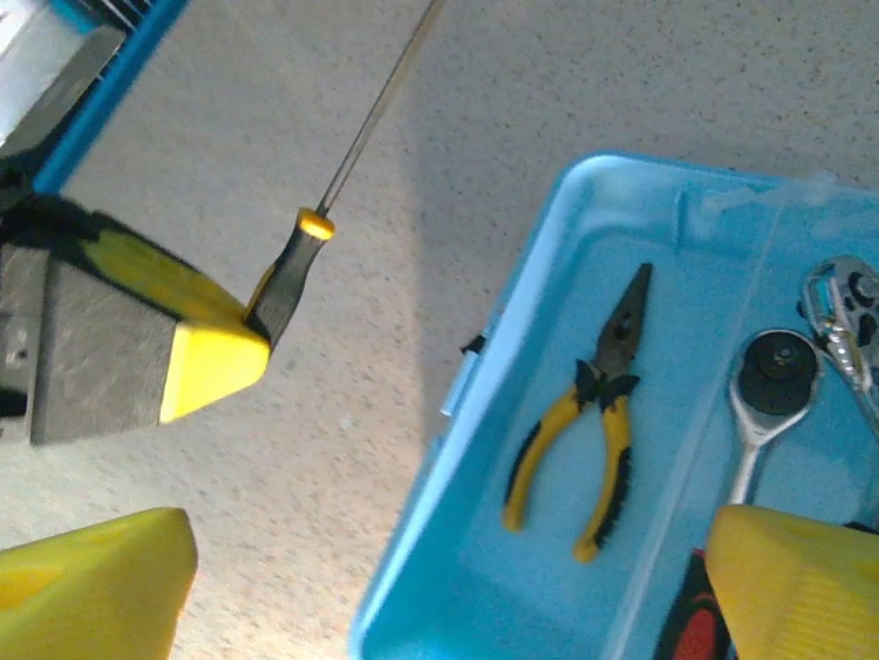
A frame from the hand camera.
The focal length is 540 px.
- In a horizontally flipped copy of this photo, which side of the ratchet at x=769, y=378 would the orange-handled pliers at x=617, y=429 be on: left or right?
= right
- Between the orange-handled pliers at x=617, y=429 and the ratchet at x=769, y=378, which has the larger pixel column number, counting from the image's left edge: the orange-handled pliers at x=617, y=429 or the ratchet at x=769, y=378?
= the ratchet
